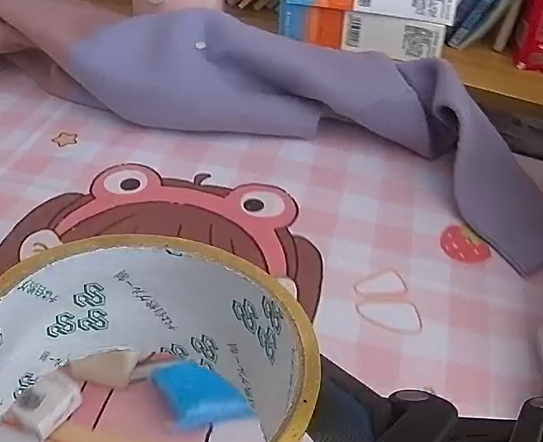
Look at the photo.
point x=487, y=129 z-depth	43 centimeters
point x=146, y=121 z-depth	45 centimeters
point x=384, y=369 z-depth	31 centimeters
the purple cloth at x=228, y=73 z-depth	46 centimeters
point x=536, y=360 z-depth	33 centimeters
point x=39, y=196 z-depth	39 centimeters
